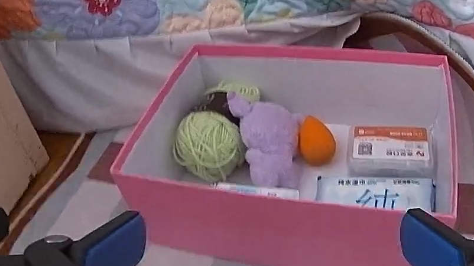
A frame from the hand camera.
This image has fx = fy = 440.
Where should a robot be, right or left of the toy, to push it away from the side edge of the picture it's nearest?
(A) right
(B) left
A
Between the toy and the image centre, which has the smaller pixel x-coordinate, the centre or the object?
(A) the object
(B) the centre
B
